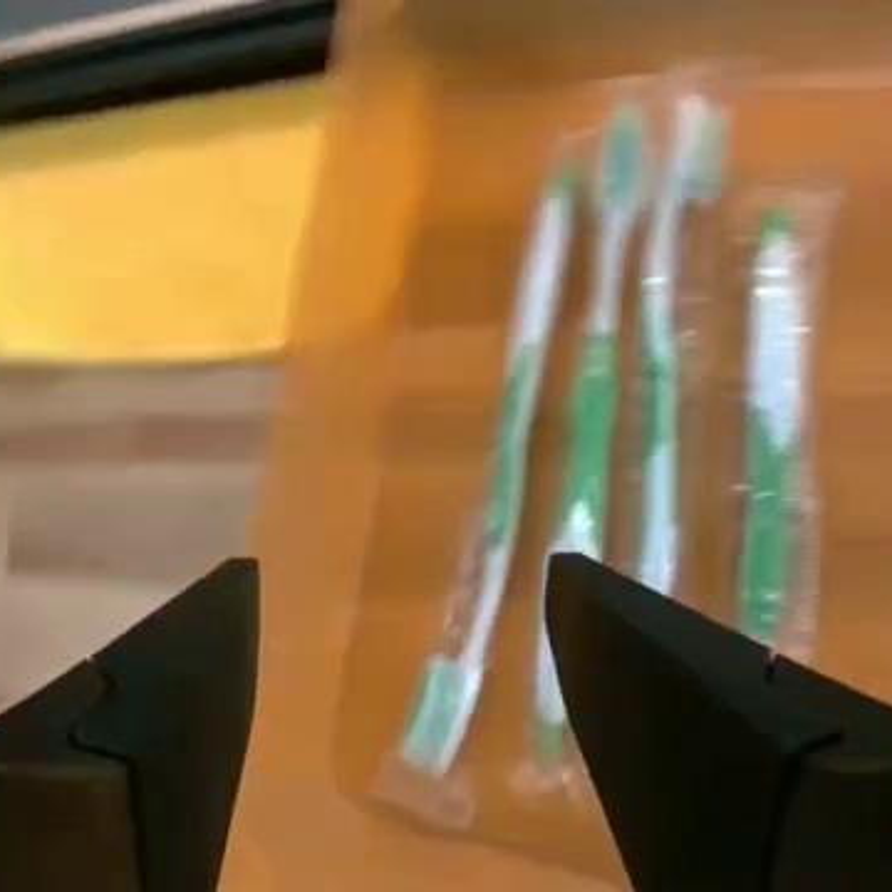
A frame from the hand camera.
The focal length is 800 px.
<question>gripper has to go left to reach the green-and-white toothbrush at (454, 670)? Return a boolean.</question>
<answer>false</answer>
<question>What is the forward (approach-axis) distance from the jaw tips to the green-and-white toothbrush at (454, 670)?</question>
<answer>0.103 m</answer>
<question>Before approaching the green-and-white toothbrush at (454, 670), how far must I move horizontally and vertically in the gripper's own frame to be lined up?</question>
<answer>right by 0.023 m; down by 0.090 m</answer>
